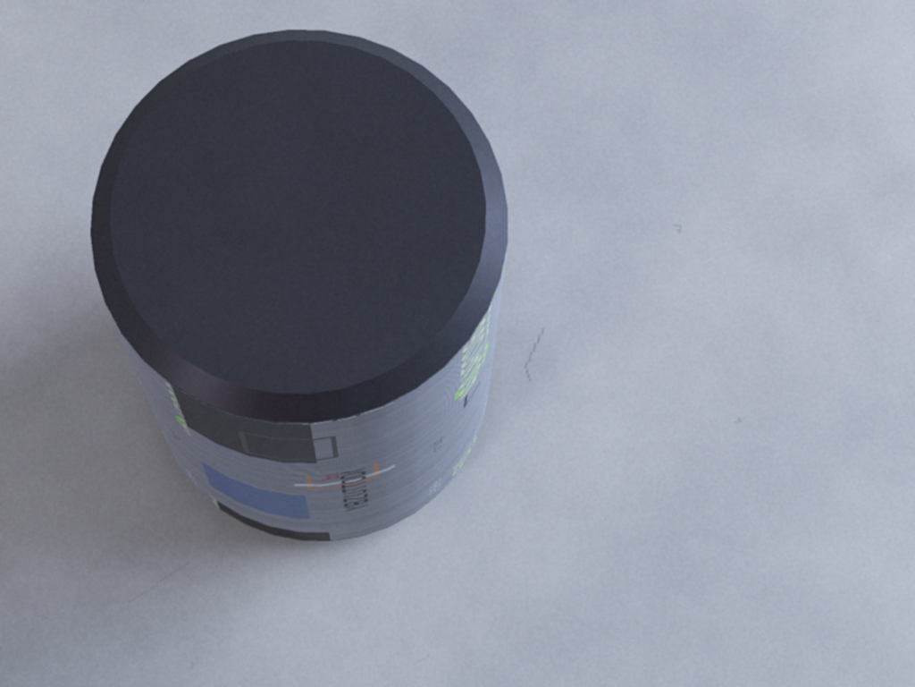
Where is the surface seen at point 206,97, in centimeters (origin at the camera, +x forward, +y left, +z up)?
(38.6, 4.5, 4.4)

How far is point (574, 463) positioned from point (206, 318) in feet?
0.431

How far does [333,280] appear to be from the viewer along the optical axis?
376mm

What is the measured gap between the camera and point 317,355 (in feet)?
1.222

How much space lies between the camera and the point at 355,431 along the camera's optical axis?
384 mm

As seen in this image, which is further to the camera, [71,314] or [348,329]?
[71,314]

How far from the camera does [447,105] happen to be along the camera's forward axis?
1.269ft

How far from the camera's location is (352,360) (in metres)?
0.372

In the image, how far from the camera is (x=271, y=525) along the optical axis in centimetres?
46.1

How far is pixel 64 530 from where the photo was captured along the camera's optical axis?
0.474 meters

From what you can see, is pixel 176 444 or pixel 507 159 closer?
pixel 176 444

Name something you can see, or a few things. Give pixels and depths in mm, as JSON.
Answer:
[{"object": "can", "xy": [306, 277], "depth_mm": 376}]

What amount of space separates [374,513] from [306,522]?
0.015m

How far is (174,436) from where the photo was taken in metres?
0.430

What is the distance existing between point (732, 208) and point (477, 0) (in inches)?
3.09

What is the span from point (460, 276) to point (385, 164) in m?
0.025

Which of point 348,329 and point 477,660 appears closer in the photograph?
point 348,329

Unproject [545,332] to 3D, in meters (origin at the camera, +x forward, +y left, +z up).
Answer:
(0.490, -0.020, 0.003)
